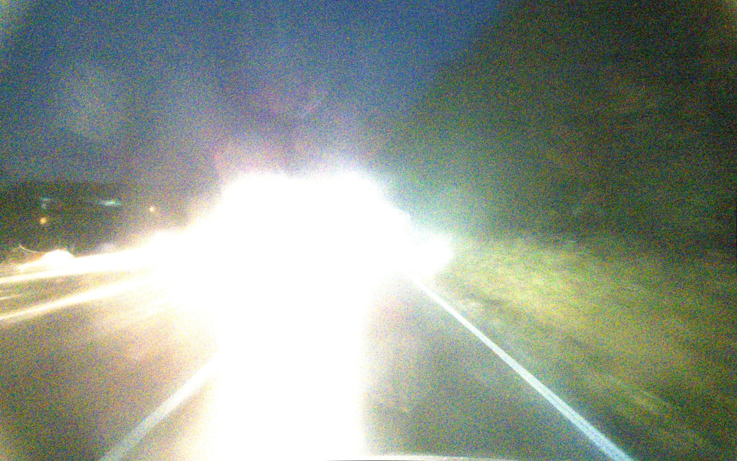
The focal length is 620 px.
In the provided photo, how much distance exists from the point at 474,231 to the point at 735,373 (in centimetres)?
2115

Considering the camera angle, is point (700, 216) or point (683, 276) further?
point (700, 216)

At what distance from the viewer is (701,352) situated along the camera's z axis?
7.16 metres

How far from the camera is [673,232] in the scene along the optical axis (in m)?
14.3

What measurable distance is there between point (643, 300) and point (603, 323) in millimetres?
1041

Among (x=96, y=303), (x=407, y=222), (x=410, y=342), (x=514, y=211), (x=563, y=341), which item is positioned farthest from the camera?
(x=407, y=222)

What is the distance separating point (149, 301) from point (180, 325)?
12.0 ft

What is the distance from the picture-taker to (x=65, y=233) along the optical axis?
55.3 metres

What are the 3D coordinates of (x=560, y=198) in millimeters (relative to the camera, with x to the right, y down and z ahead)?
(6702, -962, 22361)

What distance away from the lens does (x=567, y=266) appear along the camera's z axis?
1465 cm

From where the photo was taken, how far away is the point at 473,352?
7.85 m

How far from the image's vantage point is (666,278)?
10332 mm

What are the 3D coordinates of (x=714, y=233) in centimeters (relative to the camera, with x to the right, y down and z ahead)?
(673, 13, 1229)

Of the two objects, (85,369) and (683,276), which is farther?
(683,276)

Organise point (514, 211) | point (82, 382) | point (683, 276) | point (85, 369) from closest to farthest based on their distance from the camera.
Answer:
point (82, 382)
point (85, 369)
point (683, 276)
point (514, 211)

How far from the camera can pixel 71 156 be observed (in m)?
32.0

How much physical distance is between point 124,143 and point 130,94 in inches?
96.0

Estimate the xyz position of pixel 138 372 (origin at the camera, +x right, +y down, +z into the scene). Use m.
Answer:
(-2.48, 1.45, 6.50)

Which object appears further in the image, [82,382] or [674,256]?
[674,256]

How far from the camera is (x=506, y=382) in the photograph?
635 centimetres

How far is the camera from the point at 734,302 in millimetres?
8276

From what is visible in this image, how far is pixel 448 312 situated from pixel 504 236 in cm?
1122

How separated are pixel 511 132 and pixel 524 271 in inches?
438
